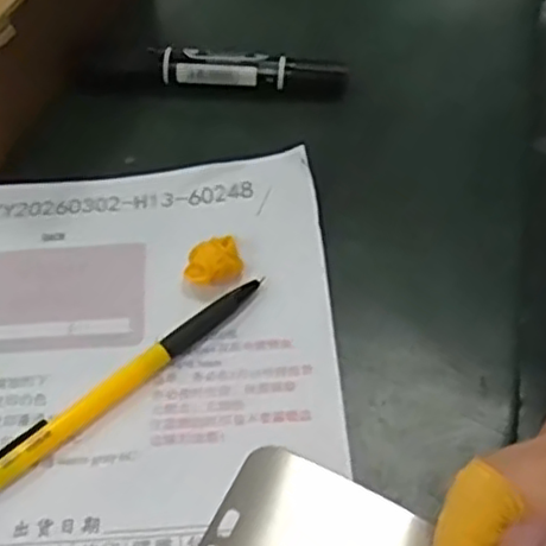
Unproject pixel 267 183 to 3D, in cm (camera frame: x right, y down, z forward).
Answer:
(-0.3, -4.2, 36.0)

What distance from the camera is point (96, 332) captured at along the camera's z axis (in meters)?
0.323

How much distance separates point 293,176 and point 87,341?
12.0cm

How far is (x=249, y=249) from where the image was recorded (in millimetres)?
346

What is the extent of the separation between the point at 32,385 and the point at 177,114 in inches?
6.22

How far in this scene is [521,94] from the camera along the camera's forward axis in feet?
1.357

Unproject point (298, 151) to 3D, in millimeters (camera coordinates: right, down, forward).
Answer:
(12, -57, 359)

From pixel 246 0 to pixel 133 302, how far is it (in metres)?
0.231

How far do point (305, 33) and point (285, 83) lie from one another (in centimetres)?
6.7

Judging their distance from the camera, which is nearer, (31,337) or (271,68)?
(31,337)

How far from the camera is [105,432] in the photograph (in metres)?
0.296

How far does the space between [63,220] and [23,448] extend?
11.5 centimetres

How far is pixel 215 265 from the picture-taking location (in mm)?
326

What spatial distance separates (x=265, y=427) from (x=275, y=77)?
188 mm

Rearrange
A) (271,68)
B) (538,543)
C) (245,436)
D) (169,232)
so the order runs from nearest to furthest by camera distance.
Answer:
(538,543), (245,436), (169,232), (271,68)

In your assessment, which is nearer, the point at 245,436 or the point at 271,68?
the point at 245,436

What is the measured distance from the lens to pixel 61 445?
294 millimetres

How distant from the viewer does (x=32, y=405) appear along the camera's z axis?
0.995 ft

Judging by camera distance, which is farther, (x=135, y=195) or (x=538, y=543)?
(x=135, y=195)

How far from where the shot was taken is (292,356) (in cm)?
31.4

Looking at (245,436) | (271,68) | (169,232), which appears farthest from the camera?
(271,68)

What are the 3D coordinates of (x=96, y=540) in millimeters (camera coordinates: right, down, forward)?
(-63, 96, 274)

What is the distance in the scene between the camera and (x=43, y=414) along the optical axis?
0.301m
